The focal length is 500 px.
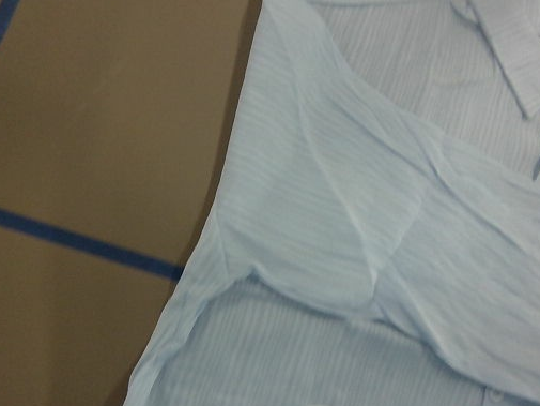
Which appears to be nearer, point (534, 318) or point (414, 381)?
point (414, 381)

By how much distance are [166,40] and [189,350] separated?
0.693ft

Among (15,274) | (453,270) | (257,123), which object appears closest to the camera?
(15,274)

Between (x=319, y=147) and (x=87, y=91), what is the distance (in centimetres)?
16.6

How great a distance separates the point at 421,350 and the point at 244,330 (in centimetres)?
13.4

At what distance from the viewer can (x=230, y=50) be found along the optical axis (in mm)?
360

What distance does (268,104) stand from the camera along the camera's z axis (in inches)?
14.20

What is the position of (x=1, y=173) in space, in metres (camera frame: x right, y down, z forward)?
(-0.164, -0.018, 0.298)

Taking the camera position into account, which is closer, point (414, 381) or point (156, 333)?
point (156, 333)

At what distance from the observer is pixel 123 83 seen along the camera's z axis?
33.2cm

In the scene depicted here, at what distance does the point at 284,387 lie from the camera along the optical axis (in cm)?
32.9

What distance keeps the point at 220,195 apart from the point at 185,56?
10.2 centimetres

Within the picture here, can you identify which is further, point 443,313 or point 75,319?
point 443,313

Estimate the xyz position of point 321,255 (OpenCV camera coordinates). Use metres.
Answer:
(0.036, 0.037, 0.352)

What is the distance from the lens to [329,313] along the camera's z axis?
34.6 centimetres

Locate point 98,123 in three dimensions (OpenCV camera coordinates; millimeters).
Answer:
(-112, -52, 322)

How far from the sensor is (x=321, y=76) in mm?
378

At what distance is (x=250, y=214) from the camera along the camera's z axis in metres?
0.341

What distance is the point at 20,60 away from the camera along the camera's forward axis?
313mm

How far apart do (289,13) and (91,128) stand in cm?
17.2

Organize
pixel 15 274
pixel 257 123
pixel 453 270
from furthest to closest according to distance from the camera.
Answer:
pixel 453 270 > pixel 257 123 > pixel 15 274

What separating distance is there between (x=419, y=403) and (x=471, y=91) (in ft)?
0.819

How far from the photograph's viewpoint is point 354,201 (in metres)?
0.368
